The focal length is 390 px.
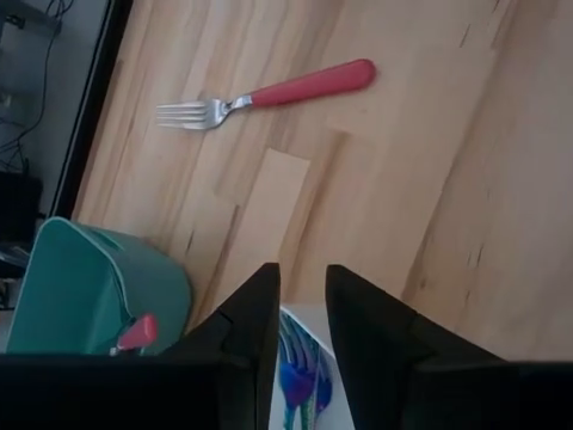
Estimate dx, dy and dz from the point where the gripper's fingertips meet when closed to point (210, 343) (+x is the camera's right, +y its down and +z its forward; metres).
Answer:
(-0.019, 0.001, -0.048)

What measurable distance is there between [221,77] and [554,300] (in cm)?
29.1

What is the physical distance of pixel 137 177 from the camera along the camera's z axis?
1.280ft

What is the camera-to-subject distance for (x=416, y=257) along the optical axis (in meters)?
0.24

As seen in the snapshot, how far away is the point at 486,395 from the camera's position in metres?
0.04

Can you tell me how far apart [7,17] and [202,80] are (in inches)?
113.05

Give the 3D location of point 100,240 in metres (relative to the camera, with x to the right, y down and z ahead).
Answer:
(-0.149, 0.021, 0.305)

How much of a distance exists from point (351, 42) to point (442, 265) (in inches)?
6.48

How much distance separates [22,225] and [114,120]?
7.082ft

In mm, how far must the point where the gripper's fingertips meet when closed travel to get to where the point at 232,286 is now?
210

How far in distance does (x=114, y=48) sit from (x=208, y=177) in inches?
8.80

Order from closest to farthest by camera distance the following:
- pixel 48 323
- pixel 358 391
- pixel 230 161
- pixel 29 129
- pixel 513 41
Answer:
pixel 358 391, pixel 513 41, pixel 230 161, pixel 48 323, pixel 29 129

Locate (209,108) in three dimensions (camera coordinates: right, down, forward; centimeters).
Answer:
(-6.9, -9.5, 34.2)

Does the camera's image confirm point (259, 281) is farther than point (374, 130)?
No

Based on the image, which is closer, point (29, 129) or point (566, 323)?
point (566, 323)

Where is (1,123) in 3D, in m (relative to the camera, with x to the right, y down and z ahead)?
(-1.956, -0.628, 2.569)

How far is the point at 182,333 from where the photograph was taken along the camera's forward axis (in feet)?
1.09

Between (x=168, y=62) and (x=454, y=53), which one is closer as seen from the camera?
(x=454, y=53)

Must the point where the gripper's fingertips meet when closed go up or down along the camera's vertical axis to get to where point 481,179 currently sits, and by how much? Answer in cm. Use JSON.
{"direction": "up", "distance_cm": 4.0}

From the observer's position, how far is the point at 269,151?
0.30 m

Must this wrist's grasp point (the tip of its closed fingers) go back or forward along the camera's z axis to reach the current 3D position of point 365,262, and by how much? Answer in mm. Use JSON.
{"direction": "forward", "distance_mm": 143}

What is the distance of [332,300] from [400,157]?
0.17 metres

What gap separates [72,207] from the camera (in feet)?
1.48

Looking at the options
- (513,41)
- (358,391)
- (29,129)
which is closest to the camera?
(358,391)

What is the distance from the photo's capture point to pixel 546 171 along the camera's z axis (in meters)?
0.20

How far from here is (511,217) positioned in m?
0.21

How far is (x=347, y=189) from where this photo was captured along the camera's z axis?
10.42 inches
